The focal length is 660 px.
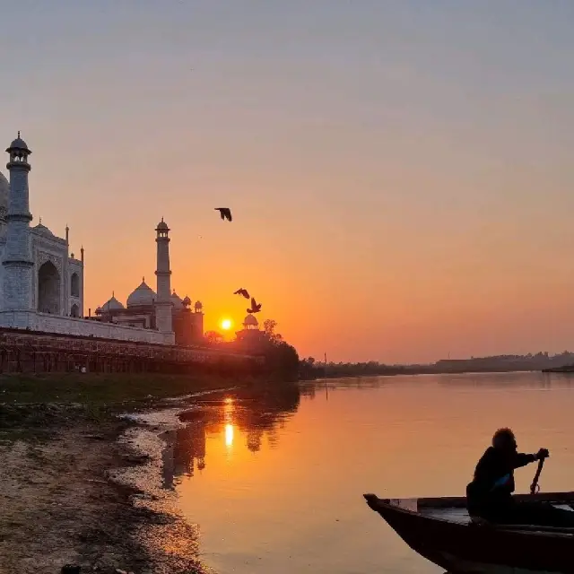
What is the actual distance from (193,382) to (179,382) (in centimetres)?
546

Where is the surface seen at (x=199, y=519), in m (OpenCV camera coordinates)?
(-1.70, 4.53, 12.92)

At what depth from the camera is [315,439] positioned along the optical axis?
27.5 m

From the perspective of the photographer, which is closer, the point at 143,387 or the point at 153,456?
the point at 153,456

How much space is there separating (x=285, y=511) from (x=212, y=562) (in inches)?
159

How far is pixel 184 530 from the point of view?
1183 cm

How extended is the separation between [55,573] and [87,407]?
2341cm

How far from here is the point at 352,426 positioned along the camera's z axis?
1324 inches

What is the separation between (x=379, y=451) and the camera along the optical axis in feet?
78.7

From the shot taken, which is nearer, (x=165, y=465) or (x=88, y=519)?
(x=88, y=519)

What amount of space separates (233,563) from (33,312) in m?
44.3

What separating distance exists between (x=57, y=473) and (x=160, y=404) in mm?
29259

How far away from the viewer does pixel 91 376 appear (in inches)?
1848

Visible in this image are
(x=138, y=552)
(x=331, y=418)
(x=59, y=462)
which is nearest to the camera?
(x=138, y=552)

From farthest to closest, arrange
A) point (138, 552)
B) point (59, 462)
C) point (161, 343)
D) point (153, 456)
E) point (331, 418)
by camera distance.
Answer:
point (161, 343)
point (331, 418)
point (153, 456)
point (59, 462)
point (138, 552)

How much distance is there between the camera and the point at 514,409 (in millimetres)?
46219

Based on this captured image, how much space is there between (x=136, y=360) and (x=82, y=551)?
56.0 m

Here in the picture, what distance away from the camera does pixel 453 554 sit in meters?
9.37

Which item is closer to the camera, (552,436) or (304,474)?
(304,474)

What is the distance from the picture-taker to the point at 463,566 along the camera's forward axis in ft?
30.6

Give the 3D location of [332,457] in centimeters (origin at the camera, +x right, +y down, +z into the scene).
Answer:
(152, 572, 2222)

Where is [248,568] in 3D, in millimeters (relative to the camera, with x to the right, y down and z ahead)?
(-586, 4322, 10195)

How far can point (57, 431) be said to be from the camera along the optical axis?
72.5ft
